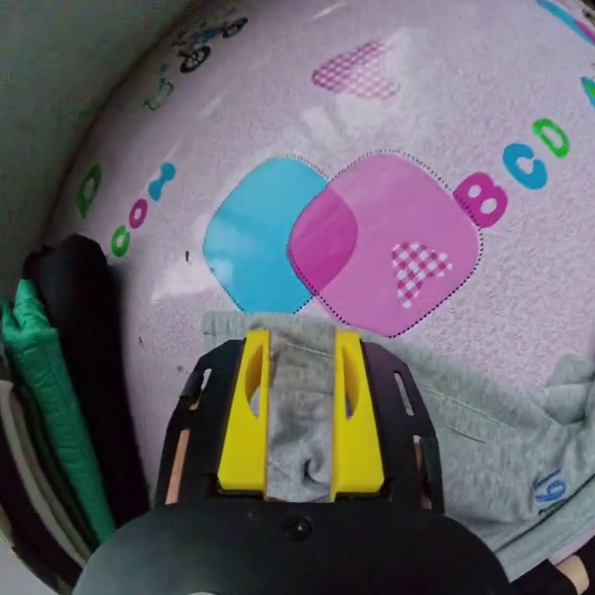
Input: Work out how far the spot at x=140, y=140 is from the camera's viewpoint. Spell it out.
Output: thirty centimetres
Input: Estimate the camera's range to the spot at x=291, y=282. Spell it out.
Output: twenty-two centimetres
Input: Which is closest to the camera between the spot at x=342, y=249 and the spot at x=120, y=293?
Output: the spot at x=342, y=249
Input: Check if the spot at x=169, y=236 is closer to camera than the spot at x=378, y=329.
Output: no
